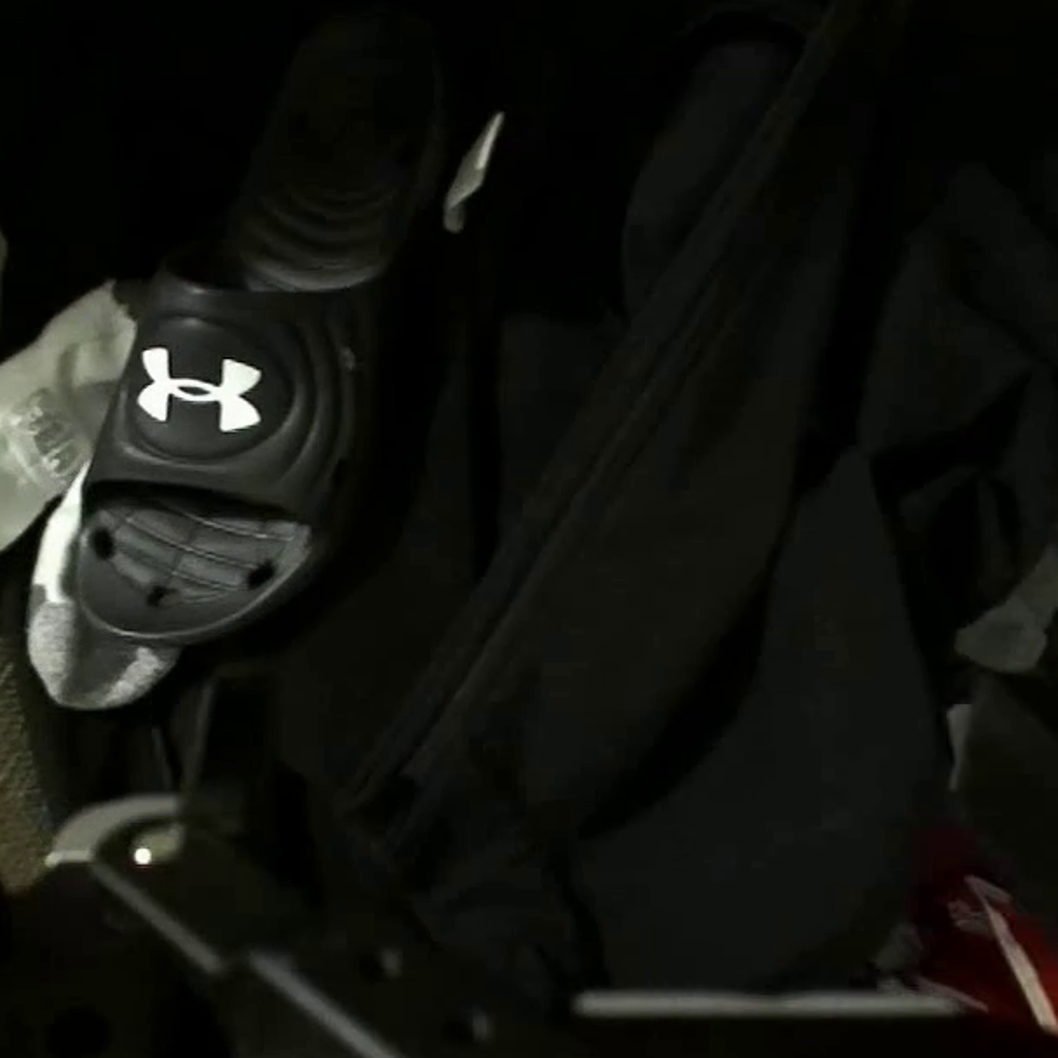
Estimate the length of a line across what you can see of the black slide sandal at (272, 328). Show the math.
Physical size ≈ 9.2 cm
Opposite edges: (147, 291), (376, 359)
Size in the image = sqrt((376 - 147)^2 + (359 - 291)^2) = 239 px
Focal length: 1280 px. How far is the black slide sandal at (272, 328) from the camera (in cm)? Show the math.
Distance from the camera = focal length * physical size / size in the image = 1280 * 9.2 / 239 = 49.3 cm
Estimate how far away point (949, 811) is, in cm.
51.4
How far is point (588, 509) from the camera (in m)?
0.51
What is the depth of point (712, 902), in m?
0.53
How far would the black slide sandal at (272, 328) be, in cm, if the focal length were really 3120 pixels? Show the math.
Distance from the camera = focal length * physical size / size in the image = 3120 * 9.2 / 239 = 120.1 cm
